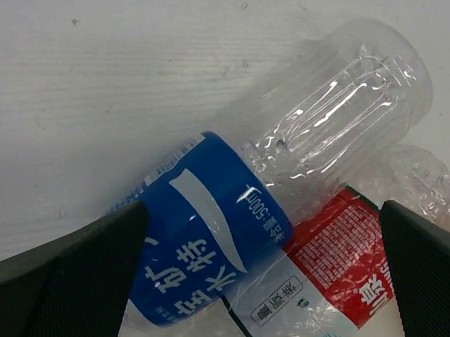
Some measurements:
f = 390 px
### Which is closer to the end-of-arm tool, the blue-label bottle seen at [199, 245] or the red-label bottle seen at [339, 255]?
Should be the blue-label bottle.

